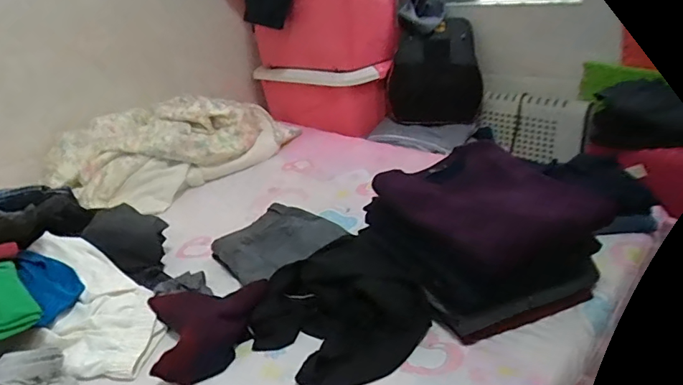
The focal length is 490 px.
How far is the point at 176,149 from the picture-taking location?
1.45 m

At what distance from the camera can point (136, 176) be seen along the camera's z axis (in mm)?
1407

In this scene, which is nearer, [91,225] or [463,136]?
[91,225]

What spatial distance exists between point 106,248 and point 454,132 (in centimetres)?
115.5

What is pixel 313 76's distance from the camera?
1.81 m

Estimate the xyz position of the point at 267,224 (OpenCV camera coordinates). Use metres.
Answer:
(-0.169, 0.073, 1.123)

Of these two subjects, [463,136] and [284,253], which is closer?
[284,253]

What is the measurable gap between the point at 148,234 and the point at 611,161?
3.626 feet

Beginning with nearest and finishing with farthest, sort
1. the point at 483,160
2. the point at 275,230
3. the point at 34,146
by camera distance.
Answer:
the point at 483,160 → the point at 275,230 → the point at 34,146

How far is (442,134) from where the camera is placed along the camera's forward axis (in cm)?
172.8

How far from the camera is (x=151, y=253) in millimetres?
1091

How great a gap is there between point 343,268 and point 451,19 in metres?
1.42

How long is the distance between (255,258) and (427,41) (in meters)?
1.15

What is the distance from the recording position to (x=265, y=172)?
1551mm

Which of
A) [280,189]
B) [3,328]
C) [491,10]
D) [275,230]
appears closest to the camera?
[3,328]

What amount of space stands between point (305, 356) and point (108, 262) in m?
0.51

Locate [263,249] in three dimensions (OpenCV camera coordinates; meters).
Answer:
(-0.166, 0.122, 1.052)

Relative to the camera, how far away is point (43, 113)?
1667 mm

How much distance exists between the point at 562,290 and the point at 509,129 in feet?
3.37

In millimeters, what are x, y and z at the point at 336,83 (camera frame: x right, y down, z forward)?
(-17, -386, 1754)

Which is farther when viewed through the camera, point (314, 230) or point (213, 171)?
point (213, 171)

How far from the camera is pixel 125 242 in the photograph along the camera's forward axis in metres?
1.08

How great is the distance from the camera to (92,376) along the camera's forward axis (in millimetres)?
809
